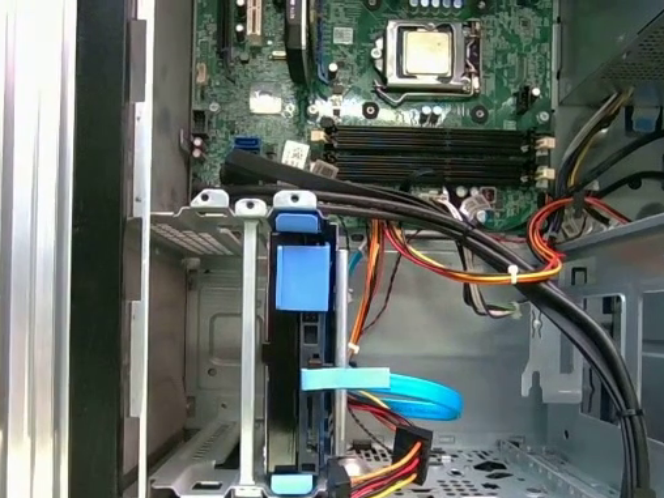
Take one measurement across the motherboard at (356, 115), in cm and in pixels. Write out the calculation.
Actual span: about 24.1 cm
Edge pixels: (194, 115), (550, 115)
Apparent span = 550 - 194 = 356 px
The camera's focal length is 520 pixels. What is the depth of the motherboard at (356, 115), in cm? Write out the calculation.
Depth = focal length * actual span / apparent span = 520 * 24.1 / 356 = 35.2 cm
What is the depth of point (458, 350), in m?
0.369
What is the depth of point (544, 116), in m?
0.352
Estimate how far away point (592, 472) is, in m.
0.295
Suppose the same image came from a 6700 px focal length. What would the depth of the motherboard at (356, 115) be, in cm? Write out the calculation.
Depth = focal length * actual span / apparent span = 6700 * 24.1 / 356 = 453.6 cm
